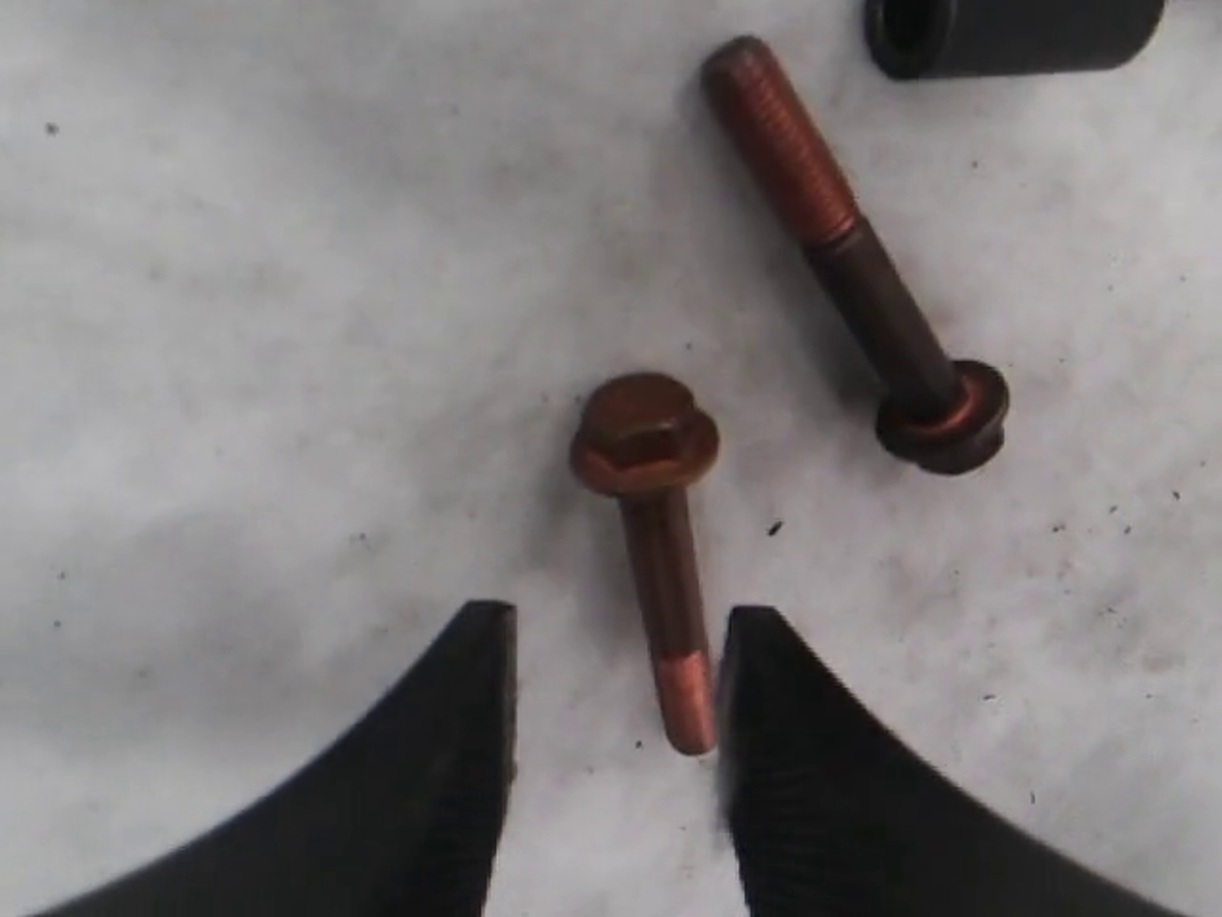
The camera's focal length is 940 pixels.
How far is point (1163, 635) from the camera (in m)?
0.22
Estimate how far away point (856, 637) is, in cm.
18.0
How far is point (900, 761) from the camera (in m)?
0.08
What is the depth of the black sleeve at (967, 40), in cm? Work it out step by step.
Actual size: about 3.7 cm
Endpoints: (865, 40), (1150, 40)
Size in pixels = 1150 - 865 = 285 px
Distance from the camera = focal length * actual size / size in pixels = 940 * 3.7 / 285 = 12.2 cm
